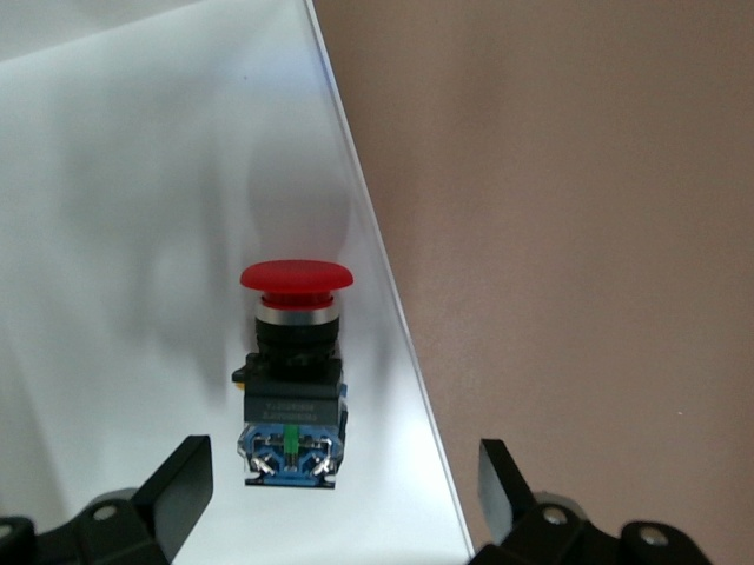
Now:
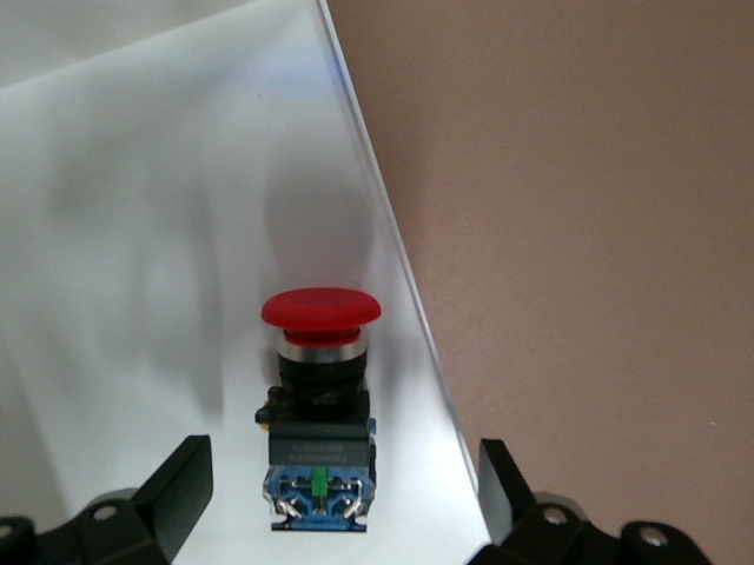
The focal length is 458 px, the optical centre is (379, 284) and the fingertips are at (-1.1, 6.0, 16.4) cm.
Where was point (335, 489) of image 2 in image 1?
[305, 446]
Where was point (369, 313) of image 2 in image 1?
[341, 280]
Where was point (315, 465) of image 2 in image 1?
[287, 423]
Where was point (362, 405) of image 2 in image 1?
[333, 369]
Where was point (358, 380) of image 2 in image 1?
[330, 345]
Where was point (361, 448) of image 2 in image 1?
[330, 407]
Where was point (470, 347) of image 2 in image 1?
[449, 335]
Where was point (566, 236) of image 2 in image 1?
[544, 229]
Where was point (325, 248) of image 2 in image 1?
[303, 223]
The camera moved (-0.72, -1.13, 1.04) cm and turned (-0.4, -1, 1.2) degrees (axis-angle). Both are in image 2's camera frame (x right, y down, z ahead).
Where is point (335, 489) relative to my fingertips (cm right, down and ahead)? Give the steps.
Match in image 1: (305, 446)
Lens distortion: small
Without the rotation = (305, 446) rotated by (0.4, 1, -1.2) degrees = (317, 443)
Disparity in y = 443 - 489 = -46 px
Pixels from centre = 443 - 284 = 159 px
Depth = (focal length * move down - pixels from centre * move ahead) / disparity = (458 * (-1.13) - 159 * 1.04) / (-46) = (-517.54 - 165.36) / (-46) = -682.9 / (-46) = 14.8 cm
Right of the camera = (x - centre x) * depth / focal length = (335 - 379) * 14.8 / 458 = -1.4 cm
Down from the camera = (y - centre y) * depth / focal length = (489 - 284) * 14.8 / 458 = 6.6 cm
From the fingertips = (right, down, depth) - fingertips = (-1.4, 6.6, 14.8) - (-1.1, 6.0, 16.4) = (-0.3, 0.6, -1.6) cm
Between the fingers? yes
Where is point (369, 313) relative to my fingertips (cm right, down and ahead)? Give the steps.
Match in image 1: (341, 280)
Lens distortion: small
Without the rotation = (341, 280) rotated by (0.4, 1, -1.2) degrees = (349, 278)
Disparity in y = 278 - 313 = -35 px
Pixels from centre = 278 - 284 = -6 px
Depth = (focal length * move down - pixels from centre * move ahead) / disparity = (458 * (-1.13) - (-6) * 1.04) / (-35) = (-517.54 - (-6.24)) / (-35) = -511.3 / (-35) = 14.6 cm
Right of the camera = (x - centre x) * depth / focal length = (369 - 379) * 14.6 / 458 = -0.3 cm
Down from the camera = (y - centre y) * depth / focal length = (313 - 284) * 14.6 / 458 = 0.9 cm
From the fingertips = (right, down, depth) - fingertips = (-0.3, 0.9, 14.6) - (-1.1, 6.0, 16.4) = (0.8, -5.1, -1.8) cm
Between the fingers? no
